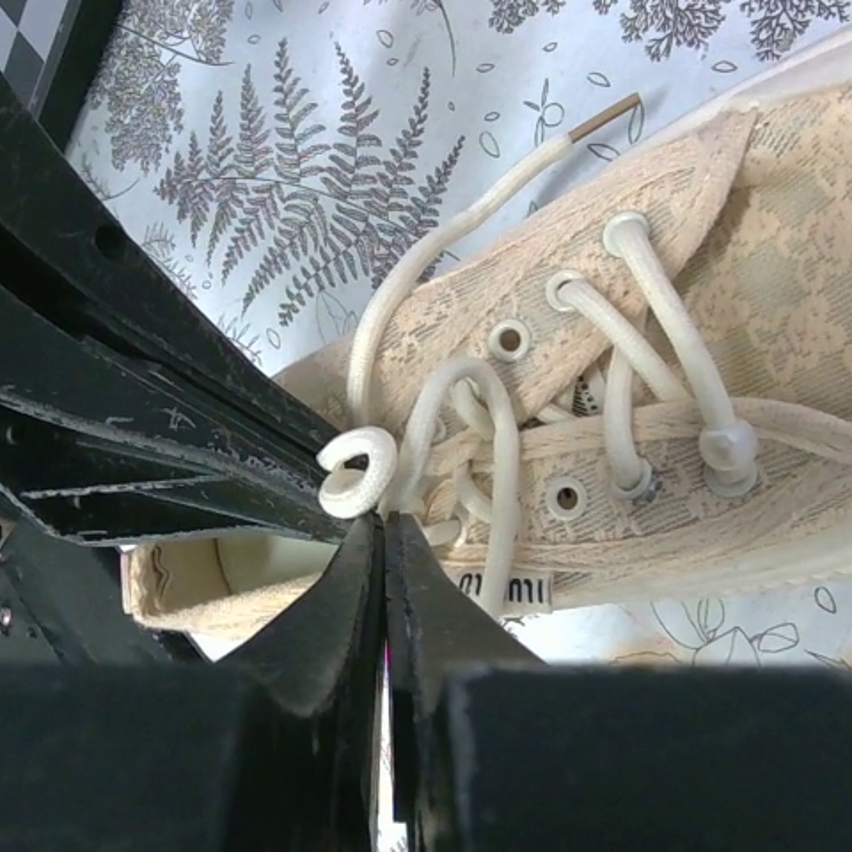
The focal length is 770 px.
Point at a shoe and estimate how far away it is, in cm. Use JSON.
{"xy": [783, 354], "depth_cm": 14.8}
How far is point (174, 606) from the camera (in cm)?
20.3
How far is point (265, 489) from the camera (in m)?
0.16
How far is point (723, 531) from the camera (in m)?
0.14
